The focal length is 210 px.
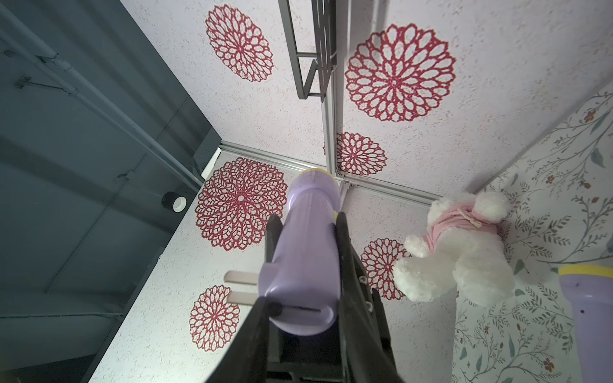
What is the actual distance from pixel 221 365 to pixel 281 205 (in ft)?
2.459

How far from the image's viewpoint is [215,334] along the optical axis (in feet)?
2.148

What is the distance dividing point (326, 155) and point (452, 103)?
13.58 inches

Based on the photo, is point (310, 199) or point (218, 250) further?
point (218, 250)

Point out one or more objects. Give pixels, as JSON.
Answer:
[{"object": "plug", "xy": [241, 275]}]

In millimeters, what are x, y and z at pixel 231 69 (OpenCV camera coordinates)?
(-193, -294, 569)

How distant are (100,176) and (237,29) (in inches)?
104.13

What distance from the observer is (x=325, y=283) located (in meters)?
0.092

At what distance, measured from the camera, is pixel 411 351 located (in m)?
0.570

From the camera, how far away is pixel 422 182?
67.7cm

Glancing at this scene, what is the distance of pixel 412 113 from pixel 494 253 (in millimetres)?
300

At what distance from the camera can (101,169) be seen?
2.219 m

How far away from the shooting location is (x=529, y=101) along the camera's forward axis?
38.1cm

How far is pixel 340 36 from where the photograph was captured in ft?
1.329

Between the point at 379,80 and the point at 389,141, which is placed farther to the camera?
the point at 389,141

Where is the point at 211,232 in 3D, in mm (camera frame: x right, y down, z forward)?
(-342, 156, 795)

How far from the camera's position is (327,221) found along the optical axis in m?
0.131

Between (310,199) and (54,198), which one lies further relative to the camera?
(54,198)
